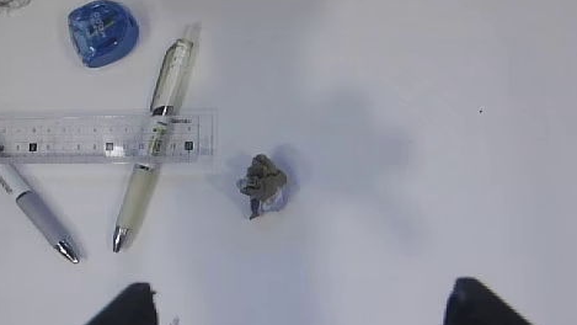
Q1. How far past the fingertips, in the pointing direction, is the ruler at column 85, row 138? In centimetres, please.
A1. Roughly 25.8 centimetres ahead of the tips.

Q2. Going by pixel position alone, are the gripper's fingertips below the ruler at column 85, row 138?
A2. Yes.

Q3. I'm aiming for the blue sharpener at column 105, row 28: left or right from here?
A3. The answer is left.

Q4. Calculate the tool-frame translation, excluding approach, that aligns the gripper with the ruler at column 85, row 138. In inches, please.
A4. You'd move 5.0 inches left and 2.6 inches down.

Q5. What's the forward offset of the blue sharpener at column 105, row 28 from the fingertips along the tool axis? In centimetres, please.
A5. It's 28.5 centimetres.

